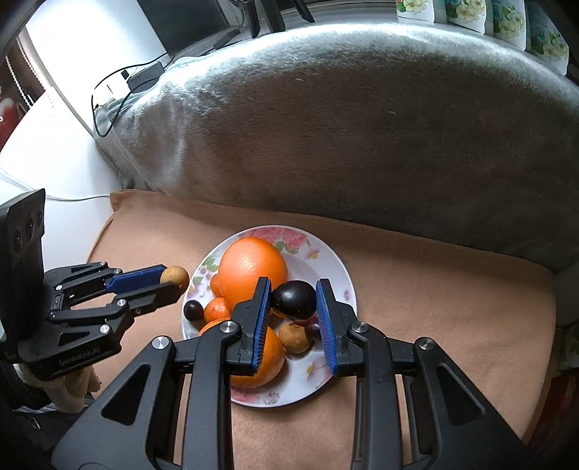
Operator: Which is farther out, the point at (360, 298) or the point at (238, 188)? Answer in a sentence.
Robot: Of the point at (360, 298) and the point at (238, 188), the camera is farther from the point at (238, 188).
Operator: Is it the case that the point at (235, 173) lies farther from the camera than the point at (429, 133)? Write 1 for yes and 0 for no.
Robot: 1
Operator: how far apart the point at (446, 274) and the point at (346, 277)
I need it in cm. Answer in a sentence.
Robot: The actual distance between the point at (446, 274) and the point at (346, 277) is close to 10.0 centimetres.
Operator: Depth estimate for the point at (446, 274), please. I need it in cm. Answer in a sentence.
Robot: Relative to the camera, the point at (446, 274) sits at a depth of 16.9 centimetres.
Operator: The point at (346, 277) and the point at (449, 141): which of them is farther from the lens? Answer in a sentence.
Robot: From the camera's viewpoint, the farther of the point at (346, 277) and the point at (449, 141) is the point at (346, 277).
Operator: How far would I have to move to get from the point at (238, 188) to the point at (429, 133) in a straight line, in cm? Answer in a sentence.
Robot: The distance from the point at (238, 188) to the point at (429, 133) is 18.3 centimetres.
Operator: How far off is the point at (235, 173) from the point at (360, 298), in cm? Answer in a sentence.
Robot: distance from the point at (360, 298) to the point at (235, 173) is roughly 16.5 centimetres
